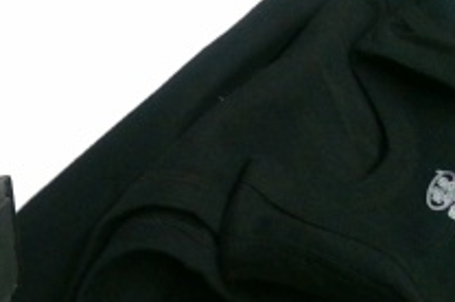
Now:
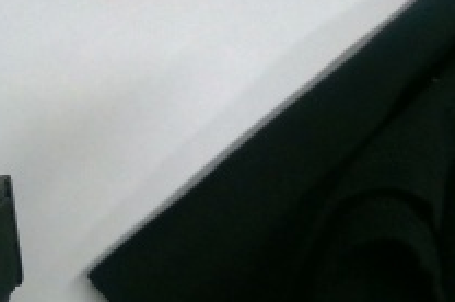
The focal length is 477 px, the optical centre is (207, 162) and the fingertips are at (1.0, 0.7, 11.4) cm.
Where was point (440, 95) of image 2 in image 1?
[222, 112]
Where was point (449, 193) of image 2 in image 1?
[229, 198]
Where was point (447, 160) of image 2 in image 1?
[232, 169]
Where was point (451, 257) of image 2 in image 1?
[226, 254]
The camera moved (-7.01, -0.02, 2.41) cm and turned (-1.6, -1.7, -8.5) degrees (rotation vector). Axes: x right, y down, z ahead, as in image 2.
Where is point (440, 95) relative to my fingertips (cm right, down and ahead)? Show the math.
Same point in image 1: (222, 112)
Lens distortion: small
Without the rotation = (222, 112) rotated by (1.6, 1.7, 8.5) degrees = (244, 102)
Parallax in x = 244 - 440 = -196 px
Pixels from centre = 244 - 207 = 37 px
Depth = (focal length × move right - pixels from centre × move ahead) / parallax = (477 × (-7.01) - 37 × 2.41) / (-196) = (-3343.77 - 89.17) / (-196) = -3432.94 / (-196) = 17.5 cm
Right of the camera = (x - centre x) × depth / focal length = (440 - 207) × 17.5 / 477 = 8.5 cm
Down from the camera = (y - centre y) × depth / focal length = (95 - 162) × 17.5 / 477 = -2.5 cm
From the fingertips = (right, down, depth) - fingertips = (8.5, -2.5, 17.5) - (1.0, 0.7, 11.4) = (7.5, -3.2, 6.1) cm
Between the fingers? no
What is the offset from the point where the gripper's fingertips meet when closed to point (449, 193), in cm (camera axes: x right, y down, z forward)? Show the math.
Same point in image 1: (229, 198)
Lens distortion: small
Without the rotation = (229, 198) rotated by (1.6, 1.7, 8.5) degrees = (239, 189)
Parallax in x = 239 - 449 = -210 px
Pixels from centre = 239 - 207 = 32 px
Depth = (focal length × move right - pixels from centre × move ahead) / parallax = (477 × (-7.01) - 32 × 2.41) / (-210) = (-3343.77 - 77.12) / (-210) = -3420.89 / (-210) = 16.3 cm
Right of the camera = (x - centre x) × depth / focal length = (449 - 207) × 16.3 / 477 = 8.3 cm
Down from the camera = (y - centre y) × depth / focal length = (193 - 162) × 16.3 / 477 = 1.1 cm
From the fingertips = (right, down, depth) - fingertips = (8.3, 1.1, 16.3) - (1.0, 0.7, 11.4) = (7.3, 0.4, 4.9) cm
Between the fingers? no
